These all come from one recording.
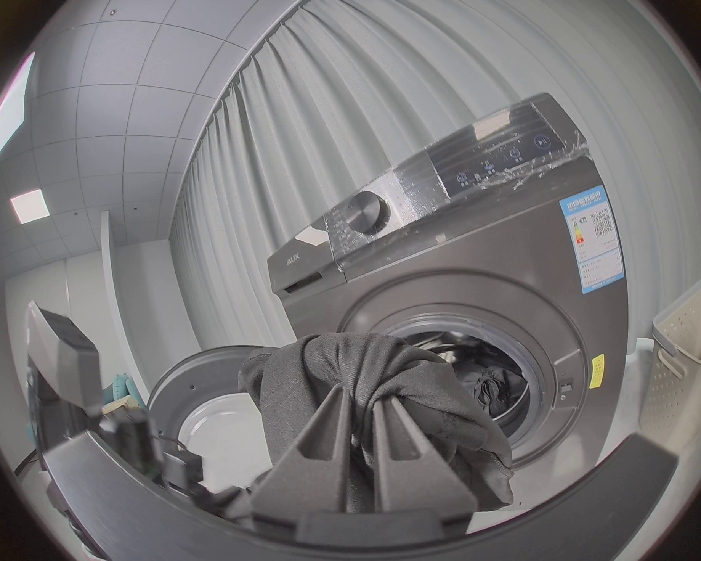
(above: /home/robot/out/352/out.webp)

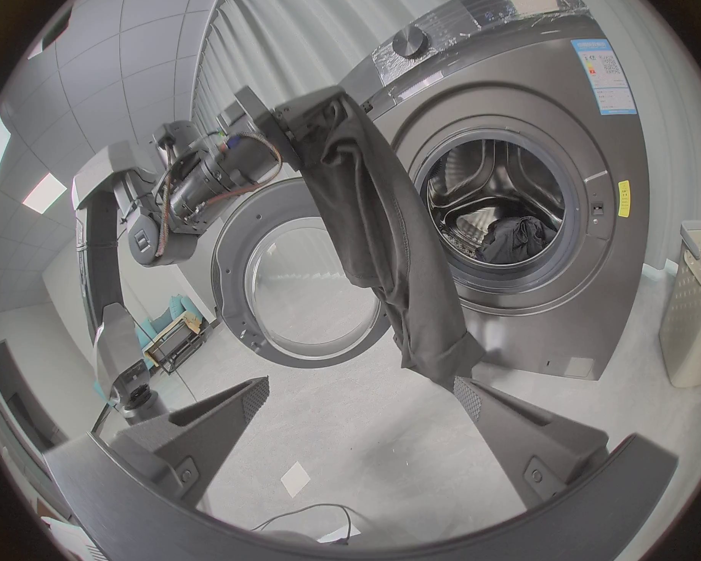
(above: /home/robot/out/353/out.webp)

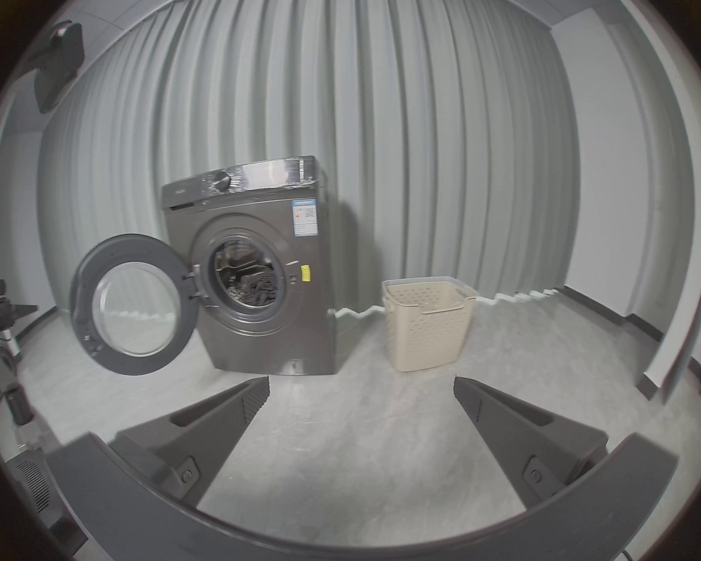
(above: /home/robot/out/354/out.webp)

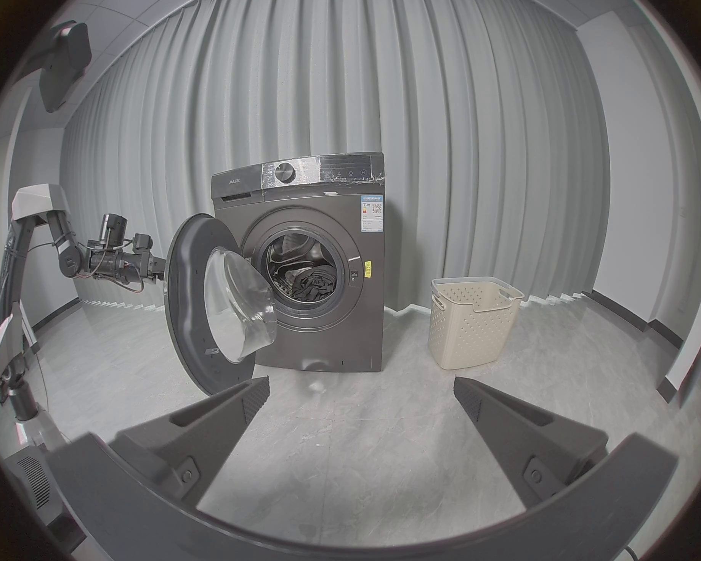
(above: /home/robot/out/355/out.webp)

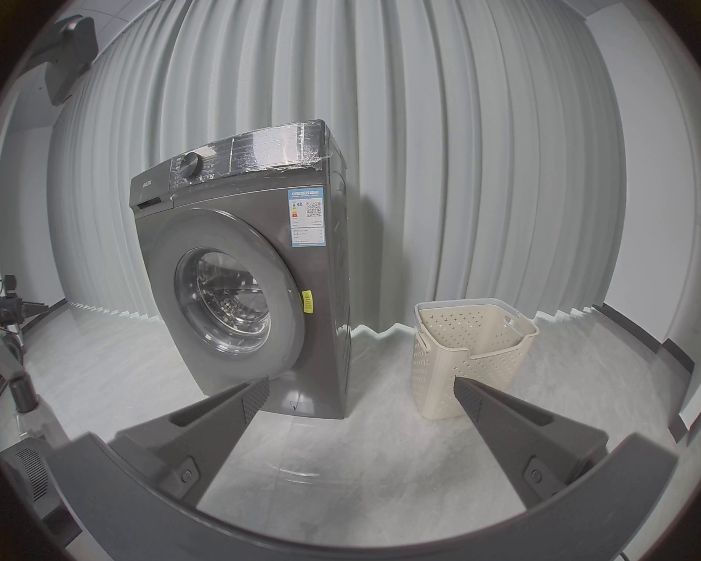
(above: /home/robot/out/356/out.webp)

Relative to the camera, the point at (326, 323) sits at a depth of 44.3cm.
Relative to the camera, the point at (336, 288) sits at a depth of 43.8cm.
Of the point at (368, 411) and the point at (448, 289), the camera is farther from the point at (448, 289).
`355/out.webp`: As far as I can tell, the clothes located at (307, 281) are 82.7cm from the camera.
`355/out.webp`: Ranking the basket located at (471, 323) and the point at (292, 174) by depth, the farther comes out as the basket located at (471, 323).
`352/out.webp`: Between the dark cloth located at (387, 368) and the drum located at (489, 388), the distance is 42.9cm.
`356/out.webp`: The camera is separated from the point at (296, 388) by 54.5cm.
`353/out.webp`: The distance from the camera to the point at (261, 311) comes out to 41.3cm.
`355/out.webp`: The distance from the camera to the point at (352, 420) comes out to 61.6cm.
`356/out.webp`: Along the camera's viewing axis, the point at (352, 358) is 89.9cm out.
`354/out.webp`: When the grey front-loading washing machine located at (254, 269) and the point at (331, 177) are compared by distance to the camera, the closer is the grey front-loading washing machine located at (254, 269).
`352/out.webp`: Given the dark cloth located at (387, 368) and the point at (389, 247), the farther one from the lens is the point at (389, 247).
